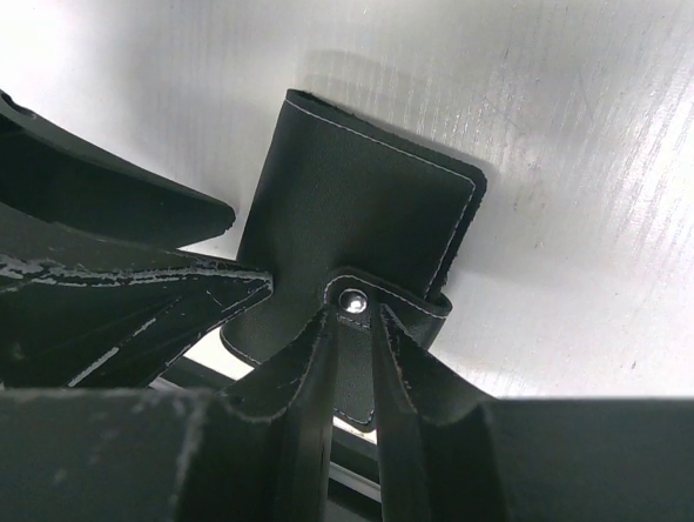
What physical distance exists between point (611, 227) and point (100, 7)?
0.218 meters

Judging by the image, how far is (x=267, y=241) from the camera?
0.177 m

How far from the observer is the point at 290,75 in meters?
0.169

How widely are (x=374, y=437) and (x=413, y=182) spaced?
115mm

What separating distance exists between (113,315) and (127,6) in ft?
0.451

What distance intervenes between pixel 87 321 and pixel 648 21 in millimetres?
169

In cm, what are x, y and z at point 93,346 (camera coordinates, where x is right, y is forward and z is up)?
(-7.0, 12.9, -2.3)

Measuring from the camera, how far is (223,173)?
0.194m

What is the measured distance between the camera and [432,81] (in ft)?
0.486

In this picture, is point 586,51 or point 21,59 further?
point 21,59

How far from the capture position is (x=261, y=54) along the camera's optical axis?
17.2cm

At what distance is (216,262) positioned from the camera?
151 millimetres

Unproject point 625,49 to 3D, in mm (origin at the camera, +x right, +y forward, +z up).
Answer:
(77, 124, 58)

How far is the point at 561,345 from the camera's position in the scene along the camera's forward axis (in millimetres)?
154

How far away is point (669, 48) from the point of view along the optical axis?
0.394 ft

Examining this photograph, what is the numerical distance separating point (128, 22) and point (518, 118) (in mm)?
163

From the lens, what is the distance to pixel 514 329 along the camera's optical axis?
15.9cm

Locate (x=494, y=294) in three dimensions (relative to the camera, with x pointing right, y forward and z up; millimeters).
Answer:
(51, 159, -11)

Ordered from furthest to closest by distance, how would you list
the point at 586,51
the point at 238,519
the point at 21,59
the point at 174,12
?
the point at 21,59 > the point at 174,12 > the point at 586,51 > the point at 238,519

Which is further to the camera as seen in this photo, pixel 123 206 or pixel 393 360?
pixel 123 206

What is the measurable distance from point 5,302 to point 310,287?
9.4 cm

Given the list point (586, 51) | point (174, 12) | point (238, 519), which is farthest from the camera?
point (174, 12)

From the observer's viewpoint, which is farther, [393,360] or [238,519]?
[393,360]
